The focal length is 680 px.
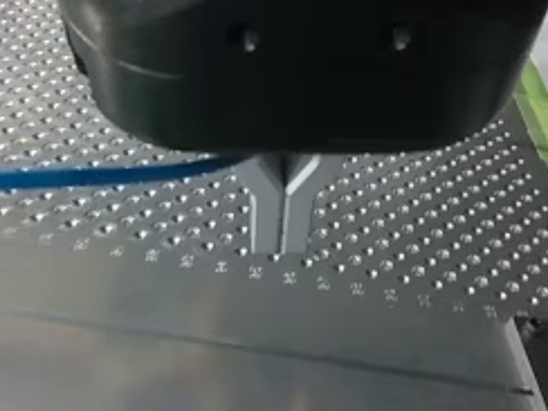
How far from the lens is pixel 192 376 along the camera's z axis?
0.323 meters

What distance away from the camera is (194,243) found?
396 millimetres

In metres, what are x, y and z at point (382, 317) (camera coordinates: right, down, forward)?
(0.060, 0.062, 0.384)

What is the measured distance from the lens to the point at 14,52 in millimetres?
522

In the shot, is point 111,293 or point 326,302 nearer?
point 111,293

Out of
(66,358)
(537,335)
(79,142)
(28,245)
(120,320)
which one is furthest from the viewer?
(79,142)

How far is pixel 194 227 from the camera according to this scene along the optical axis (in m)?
0.404

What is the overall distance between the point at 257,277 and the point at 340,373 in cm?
7.3

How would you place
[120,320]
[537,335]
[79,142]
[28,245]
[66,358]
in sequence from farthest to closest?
[79,142] → [537,335] → [28,245] → [120,320] → [66,358]

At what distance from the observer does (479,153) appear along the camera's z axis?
553 mm

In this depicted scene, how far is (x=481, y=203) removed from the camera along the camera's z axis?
1.636ft

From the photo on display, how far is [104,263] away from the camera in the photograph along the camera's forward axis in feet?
1.204

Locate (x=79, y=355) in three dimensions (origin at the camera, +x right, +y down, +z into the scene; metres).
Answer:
(-0.092, 0.071, 0.317)

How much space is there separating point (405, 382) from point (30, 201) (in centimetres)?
23.3

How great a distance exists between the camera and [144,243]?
1.269ft

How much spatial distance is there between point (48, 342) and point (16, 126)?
185 millimetres

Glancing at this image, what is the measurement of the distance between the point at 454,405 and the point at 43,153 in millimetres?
284

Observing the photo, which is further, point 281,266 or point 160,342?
point 281,266

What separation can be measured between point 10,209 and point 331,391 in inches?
8.09

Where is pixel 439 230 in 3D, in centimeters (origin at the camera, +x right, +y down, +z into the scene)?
(10.9, 1.6, 46.0)

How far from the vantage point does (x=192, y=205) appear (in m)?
0.423

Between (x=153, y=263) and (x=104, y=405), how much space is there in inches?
3.73

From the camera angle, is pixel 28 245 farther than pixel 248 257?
No
